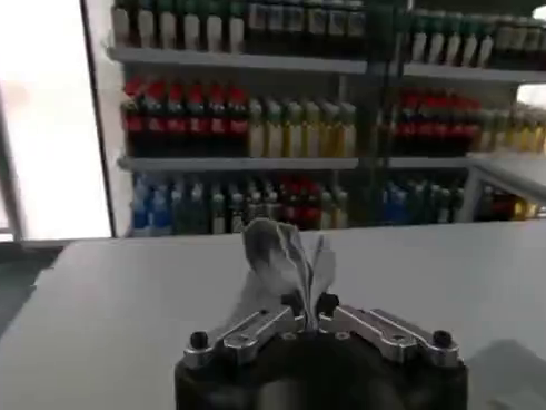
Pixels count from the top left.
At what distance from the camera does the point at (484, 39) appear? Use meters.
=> 1.416 meters
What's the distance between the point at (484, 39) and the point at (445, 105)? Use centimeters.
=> 28.4 centimeters
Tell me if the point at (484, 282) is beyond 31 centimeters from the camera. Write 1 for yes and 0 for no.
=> 1
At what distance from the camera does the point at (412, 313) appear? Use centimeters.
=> 46.9 centimeters
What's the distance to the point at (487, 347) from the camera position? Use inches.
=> 16.4 inches
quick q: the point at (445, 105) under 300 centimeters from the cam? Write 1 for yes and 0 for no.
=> 1
